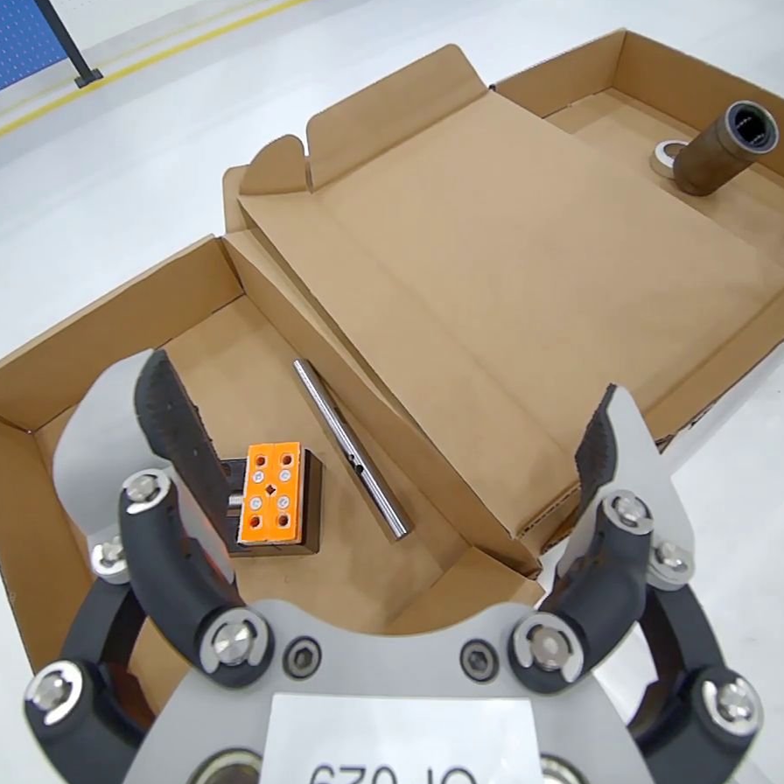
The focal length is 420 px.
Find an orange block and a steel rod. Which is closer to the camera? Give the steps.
Orange block: pixel (271, 493), depth ≈ 23.7 cm
Steel rod: pixel (352, 449), depth ≈ 28.6 cm
Depths: 23.7 < 28.6
Closer: orange block
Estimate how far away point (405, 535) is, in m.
0.264
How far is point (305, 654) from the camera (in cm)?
6.3
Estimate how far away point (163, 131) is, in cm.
181.0
